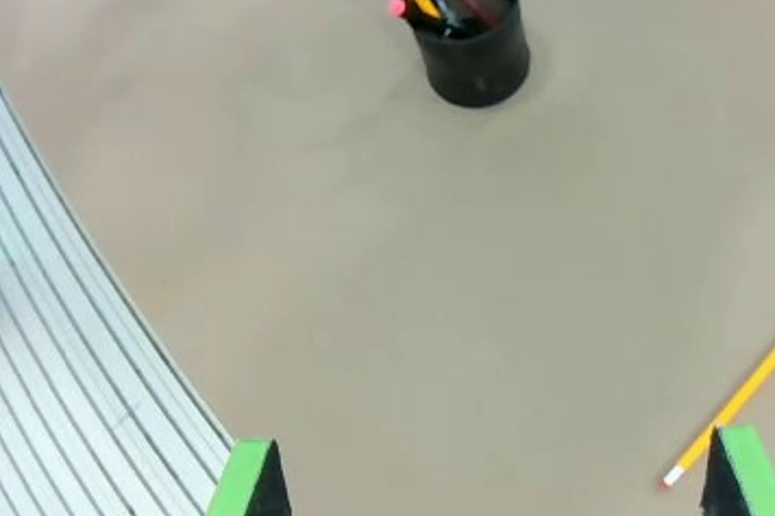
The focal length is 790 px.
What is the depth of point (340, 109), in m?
0.61
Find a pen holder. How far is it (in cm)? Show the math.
Pixel: (475, 62)
Edge pixels: (415, 35), (518, 16)
Apparent size = √((518 - 415)² + (35 - 16)²) = 105 px
Real size ≈ 6.9 cm
Depth = focal length × real size / apparent size = 790 × 6.9 / 105 = 51.9 cm
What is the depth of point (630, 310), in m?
0.54
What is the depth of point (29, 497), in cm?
67.9
